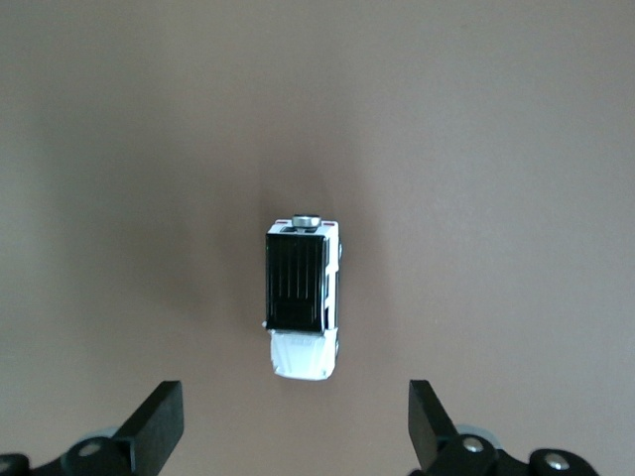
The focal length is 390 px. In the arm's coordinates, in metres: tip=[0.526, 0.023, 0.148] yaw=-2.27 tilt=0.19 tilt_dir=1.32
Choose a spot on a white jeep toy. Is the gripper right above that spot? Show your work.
White jeep toy: at (302, 308)
Spot straight below the gripper: (333, 300)
Gap right in the picture: about -0.019 m
Gap up in the picture: about -0.002 m
Picture right, in the arm's axes = (cos(yaw), sin(yaw)) = (cos(-2.27), sin(-2.27)) = (-0.644, -0.765)
Picture up, in the arm's axes = (-sin(yaw), cos(yaw)) = (0.765, -0.644)
Move = gap right * picture right + gap up * picture up = -0.019 * (-0.644, -0.765) + (-0.002) * (0.765, -0.644) = (0.011, 0.016) m
Goal = tip + move = (0.526, 0.023) + (0.011, 0.016) = (0.537, 0.039) m
Length of the move = sqrt(0.011^2 + 0.016^2) = 0.019 m
Lined up (within 0.02 m)? 0.019 < 0.02, so yes
